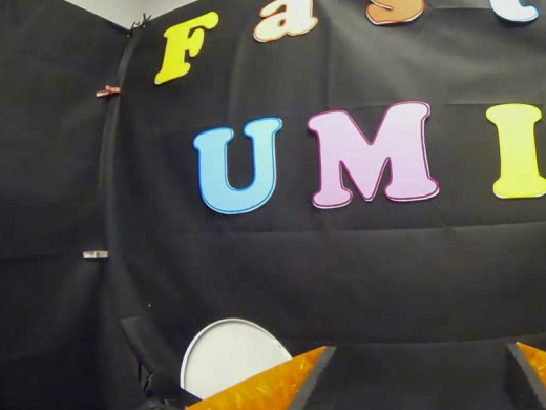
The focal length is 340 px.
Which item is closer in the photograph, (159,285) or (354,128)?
(354,128)

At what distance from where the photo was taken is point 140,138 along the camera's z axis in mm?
1347

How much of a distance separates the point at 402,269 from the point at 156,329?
1.11m

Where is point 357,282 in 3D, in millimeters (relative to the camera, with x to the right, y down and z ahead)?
(240, 262, 958)

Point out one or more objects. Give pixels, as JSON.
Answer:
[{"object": "white lid", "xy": [229, 354]}]

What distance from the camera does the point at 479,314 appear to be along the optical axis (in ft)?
2.62

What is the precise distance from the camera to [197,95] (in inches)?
48.42

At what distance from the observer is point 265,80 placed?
1110 mm

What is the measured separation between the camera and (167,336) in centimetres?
133.5

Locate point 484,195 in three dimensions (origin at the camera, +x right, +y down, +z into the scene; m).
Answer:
(0.566, -0.032, 0.784)

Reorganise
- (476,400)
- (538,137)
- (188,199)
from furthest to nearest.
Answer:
(188,199), (476,400), (538,137)

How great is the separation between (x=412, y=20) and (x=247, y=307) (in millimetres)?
1231

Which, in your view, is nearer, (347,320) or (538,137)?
(538,137)

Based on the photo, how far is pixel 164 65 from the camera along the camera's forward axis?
1330 millimetres

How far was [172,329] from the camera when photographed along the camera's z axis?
4.320 ft

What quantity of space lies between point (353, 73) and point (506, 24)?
1.775 feet

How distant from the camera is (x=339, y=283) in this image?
3.226ft

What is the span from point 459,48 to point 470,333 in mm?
1020
